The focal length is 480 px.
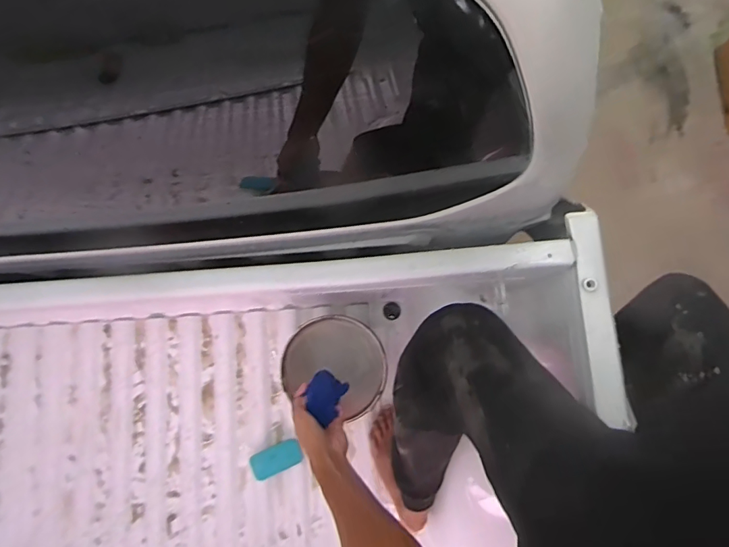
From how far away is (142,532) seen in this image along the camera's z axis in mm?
1040

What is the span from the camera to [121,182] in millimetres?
637

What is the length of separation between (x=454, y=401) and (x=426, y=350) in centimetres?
8.0

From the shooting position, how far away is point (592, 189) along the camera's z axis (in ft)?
7.022

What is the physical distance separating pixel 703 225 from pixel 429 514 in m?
1.977

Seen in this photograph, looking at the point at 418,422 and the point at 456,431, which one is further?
the point at 418,422

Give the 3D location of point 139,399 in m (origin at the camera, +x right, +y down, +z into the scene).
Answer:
(-0.512, 0.286, 1.093)

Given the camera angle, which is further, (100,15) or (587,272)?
(100,15)

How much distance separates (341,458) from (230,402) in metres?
0.455

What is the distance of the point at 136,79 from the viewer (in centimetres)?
144.4

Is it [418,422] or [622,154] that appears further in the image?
[622,154]

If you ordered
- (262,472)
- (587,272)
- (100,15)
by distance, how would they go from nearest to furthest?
(587,272) → (262,472) → (100,15)

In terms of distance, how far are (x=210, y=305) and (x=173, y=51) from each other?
0.869 meters

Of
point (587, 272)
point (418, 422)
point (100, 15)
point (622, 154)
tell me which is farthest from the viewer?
point (622, 154)

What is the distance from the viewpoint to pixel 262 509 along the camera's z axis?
3.421 feet

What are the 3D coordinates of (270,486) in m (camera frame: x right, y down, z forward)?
(-0.206, 0.467, 1.054)

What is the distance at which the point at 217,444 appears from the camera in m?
1.078

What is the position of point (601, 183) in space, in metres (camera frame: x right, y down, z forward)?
(1.064, -0.405, 2.163)

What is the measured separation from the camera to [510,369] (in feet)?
1.961

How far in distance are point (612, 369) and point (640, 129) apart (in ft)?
6.715

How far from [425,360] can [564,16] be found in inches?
18.40

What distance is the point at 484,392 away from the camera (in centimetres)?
59.0

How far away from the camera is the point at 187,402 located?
1103mm
